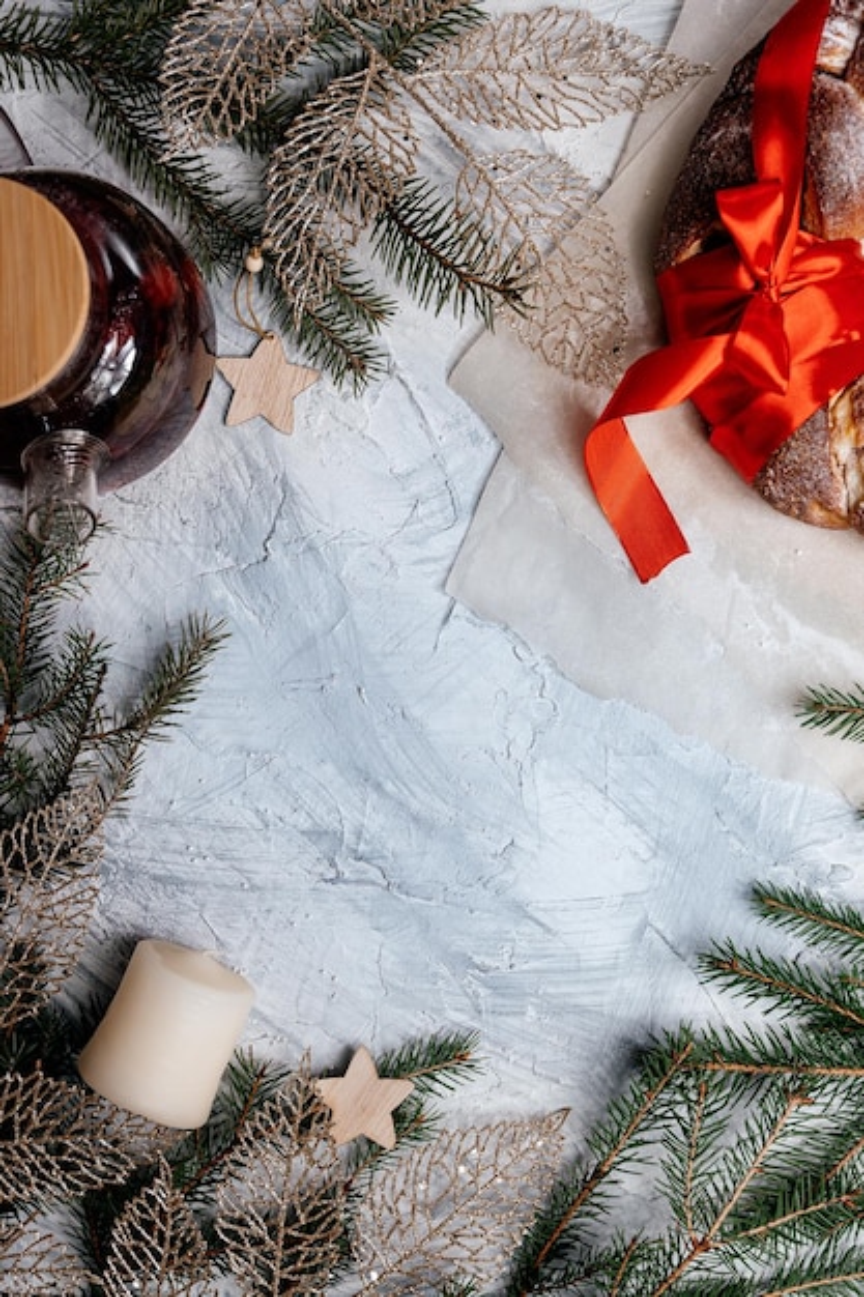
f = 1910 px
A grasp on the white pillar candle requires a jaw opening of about 53 millimetres.
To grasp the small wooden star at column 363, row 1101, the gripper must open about 42 millimetres.
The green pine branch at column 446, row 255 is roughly 40 millimetres across.
